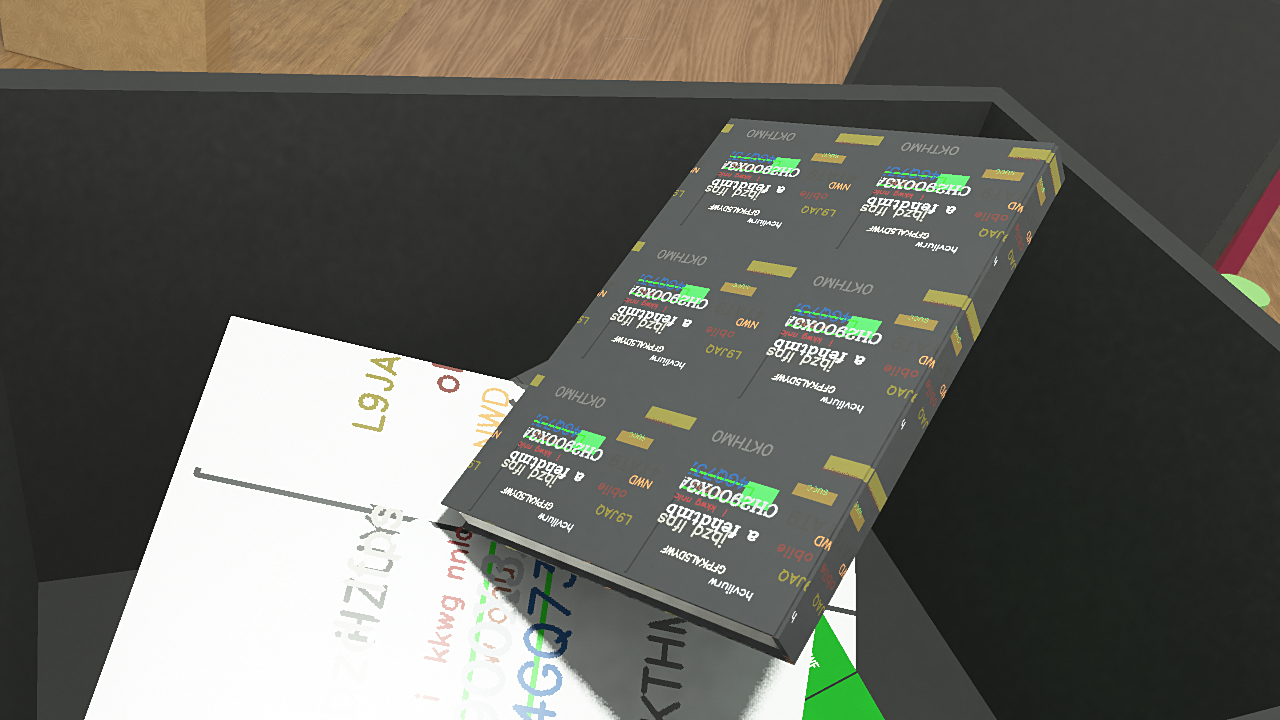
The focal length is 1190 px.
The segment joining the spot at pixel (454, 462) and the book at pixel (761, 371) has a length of 10.3cm.
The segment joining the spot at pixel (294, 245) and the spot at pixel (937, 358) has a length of 22.8cm.
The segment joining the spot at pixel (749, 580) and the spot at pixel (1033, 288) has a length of 24.0cm.
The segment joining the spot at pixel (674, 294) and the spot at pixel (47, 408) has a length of 23.1cm.
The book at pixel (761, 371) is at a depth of 33.8cm.
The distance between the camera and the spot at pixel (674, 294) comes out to 37.5cm.
